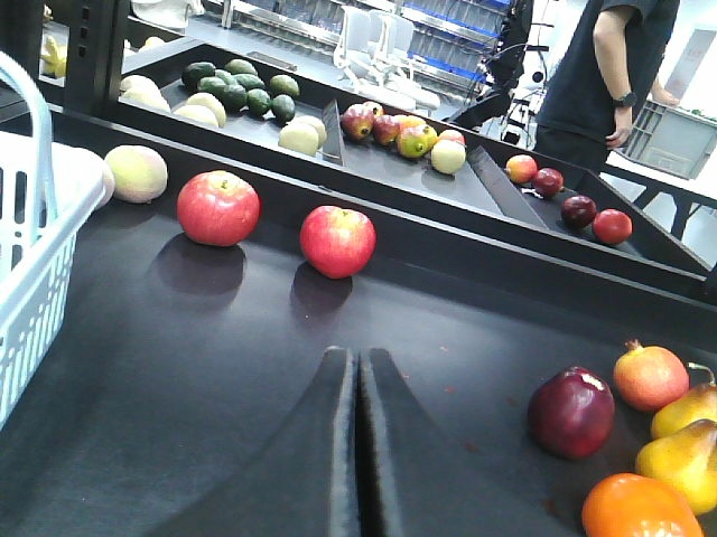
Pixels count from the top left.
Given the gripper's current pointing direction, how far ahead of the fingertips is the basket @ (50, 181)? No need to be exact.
Still 24 centimetres.
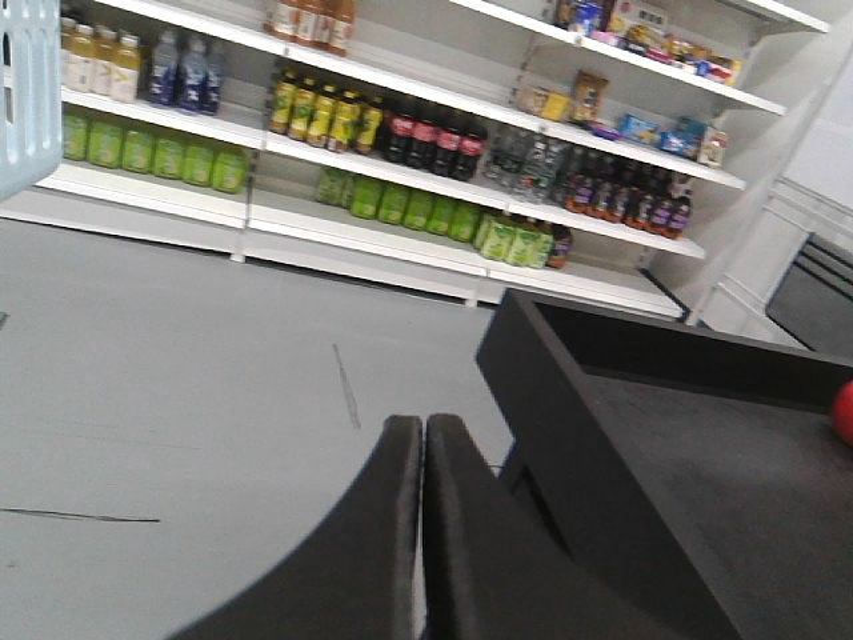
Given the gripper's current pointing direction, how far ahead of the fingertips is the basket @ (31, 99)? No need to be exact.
Still 29 centimetres.
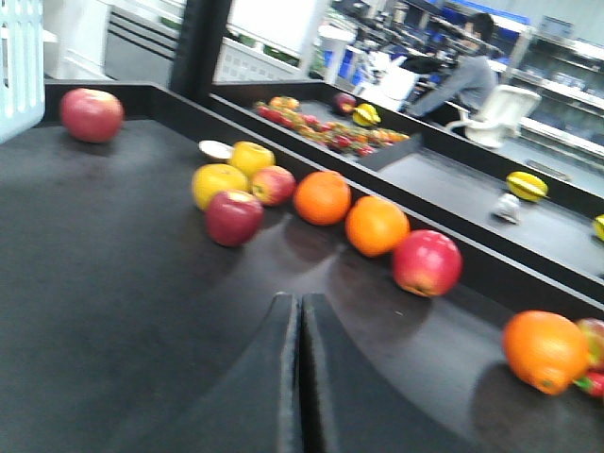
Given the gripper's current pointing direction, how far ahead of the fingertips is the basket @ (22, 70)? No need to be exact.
Still 31 centimetres.
